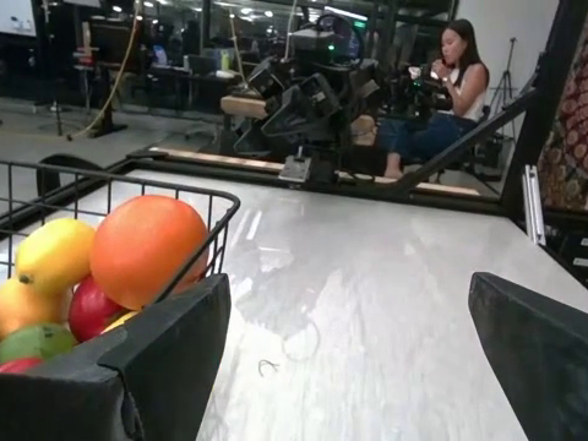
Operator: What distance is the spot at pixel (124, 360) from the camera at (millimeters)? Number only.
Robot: 63
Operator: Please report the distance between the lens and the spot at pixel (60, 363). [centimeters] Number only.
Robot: 6.3
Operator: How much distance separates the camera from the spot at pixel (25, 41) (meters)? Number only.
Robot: 4.336
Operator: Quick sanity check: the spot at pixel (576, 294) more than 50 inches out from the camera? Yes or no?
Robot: no
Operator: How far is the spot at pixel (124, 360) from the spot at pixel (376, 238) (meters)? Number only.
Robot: 0.538
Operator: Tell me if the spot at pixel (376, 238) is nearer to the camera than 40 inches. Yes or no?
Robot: yes
